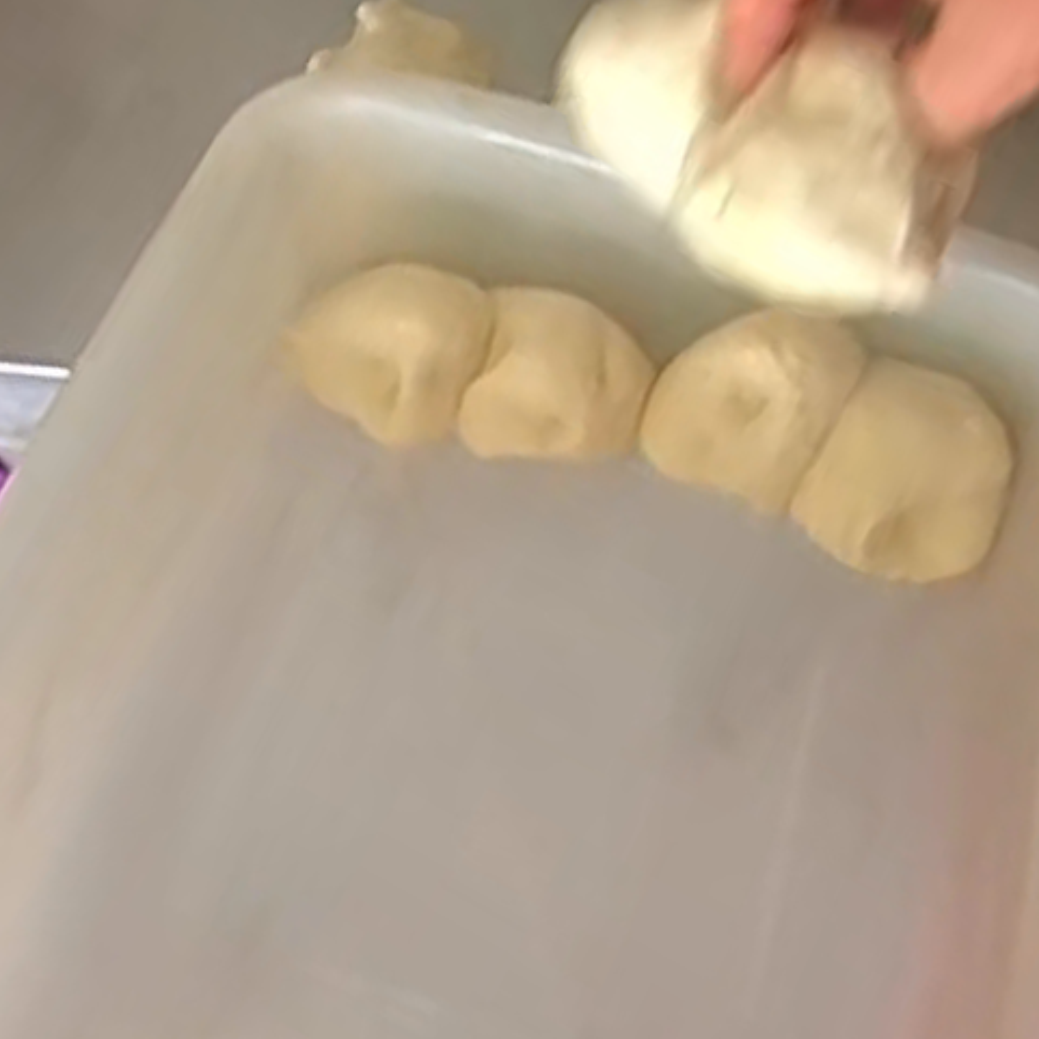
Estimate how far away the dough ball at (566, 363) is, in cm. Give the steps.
Opposite edges: (463, 393), (650, 392)
True size ≈ 5.7 cm
Apparent size = √((650 - 463)² + (393 - 392)²) = 187 px
Focal length ≈ 1640 px
Depth = focal length · true size / apparent size = 1640 · 5.7 / 187 = 50.0 cm
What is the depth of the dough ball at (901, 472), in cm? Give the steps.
Opposite edges: (965, 380), (868, 576)
True size ≈ 6.5 cm
Apparent size = √((965 - 868)² + (576 - 380)²) = 219 px
Depth = focal length · true size / apparent size = 1640 · 6.5 / 219 = 48.7 cm
